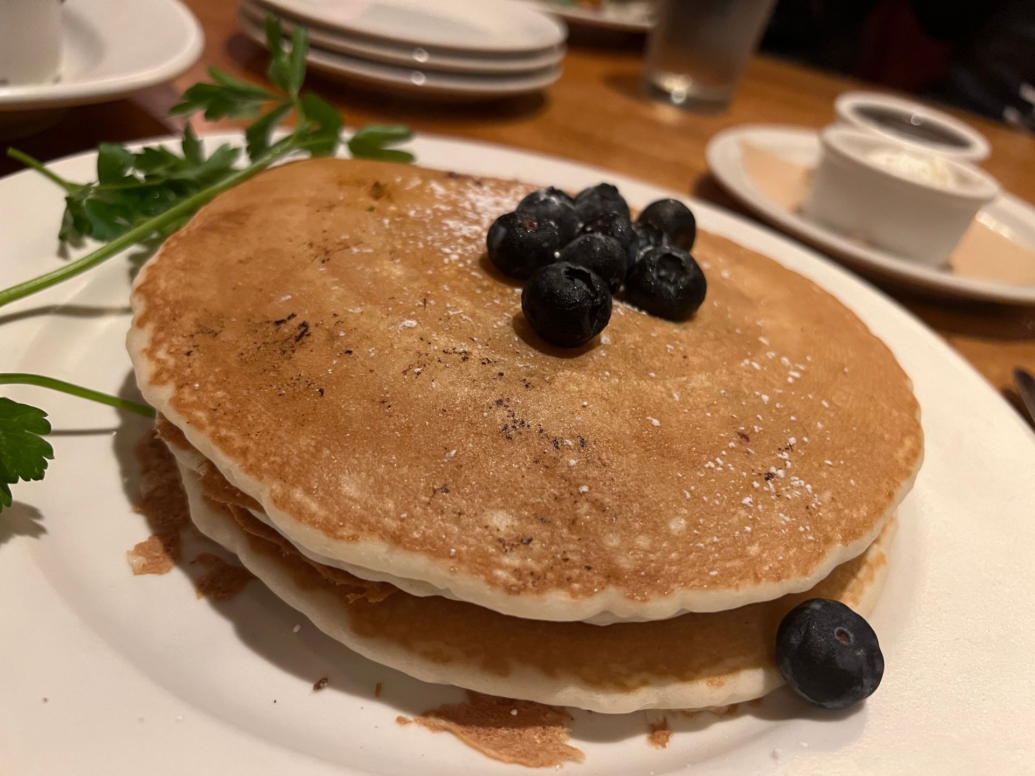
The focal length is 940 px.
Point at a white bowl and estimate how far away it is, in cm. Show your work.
Pixel: (894, 194)
Opposite edges: (815, 174), (973, 215)
Size in pixels = sqrt((973 - 815)^2 + (215 - 174)^2) = 163 px
Actual size: about 5.5 cm
Depth = focal length * actual size / size in pixels = 940 * 5.5 / 163 = 31.7 cm
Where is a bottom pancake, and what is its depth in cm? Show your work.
Pixel: (537, 646)
Opposite edges: (195, 522), (868, 610)
Size in pixels = sqrt((868 - 195)^2 + (610 - 522)^2) = 679 px
Actual size: about 11.9 cm
Depth = focal length * actual size / size in pixels = 940 * 11.9 / 679 = 16.5 cm
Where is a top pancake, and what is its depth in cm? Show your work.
Pixel: (507, 420)
Opposite edges: (135, 309), (898, 501)
Size in pixels = sqrt((898 - 135)^2 + (501 - 309)^2) = 787 px
Actual size: about 14.1 cm
Depth = focal length * actual size / size in pixels = 940 * 14.1 / 787 = 16.8 cm
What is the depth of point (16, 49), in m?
0.24
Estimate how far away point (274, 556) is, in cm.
16.7
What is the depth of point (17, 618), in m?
0.14
